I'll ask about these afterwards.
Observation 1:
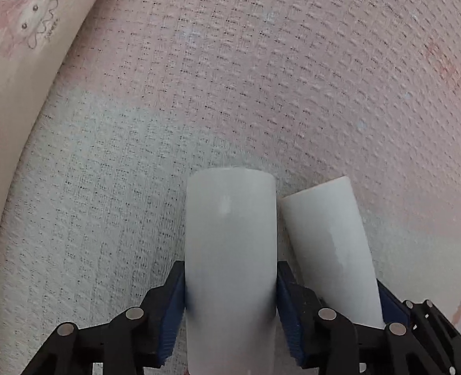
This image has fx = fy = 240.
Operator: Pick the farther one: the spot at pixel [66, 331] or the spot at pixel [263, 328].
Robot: The spot at pixel [263, 328].
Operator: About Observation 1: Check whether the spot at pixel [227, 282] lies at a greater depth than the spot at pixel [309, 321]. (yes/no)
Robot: Yes.
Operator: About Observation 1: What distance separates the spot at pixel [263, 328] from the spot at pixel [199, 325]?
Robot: 2.8cm.
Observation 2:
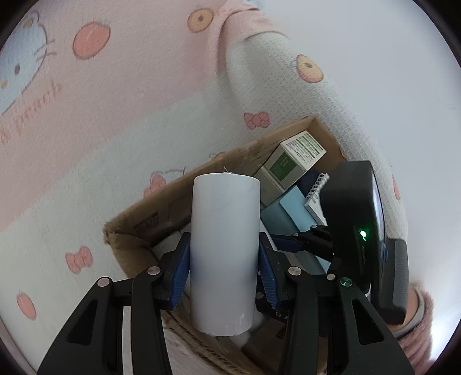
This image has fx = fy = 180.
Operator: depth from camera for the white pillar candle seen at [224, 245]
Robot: 9.4cm.
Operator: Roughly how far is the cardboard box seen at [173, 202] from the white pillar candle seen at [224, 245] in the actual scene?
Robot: 5.6cm.
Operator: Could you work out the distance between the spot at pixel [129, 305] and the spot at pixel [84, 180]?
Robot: 26.3cm.
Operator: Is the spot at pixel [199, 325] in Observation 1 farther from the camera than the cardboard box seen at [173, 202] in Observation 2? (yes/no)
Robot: No.
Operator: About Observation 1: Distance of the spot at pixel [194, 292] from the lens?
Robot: 9.4cm.
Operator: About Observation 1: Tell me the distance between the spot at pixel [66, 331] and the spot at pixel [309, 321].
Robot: 8.5cm.
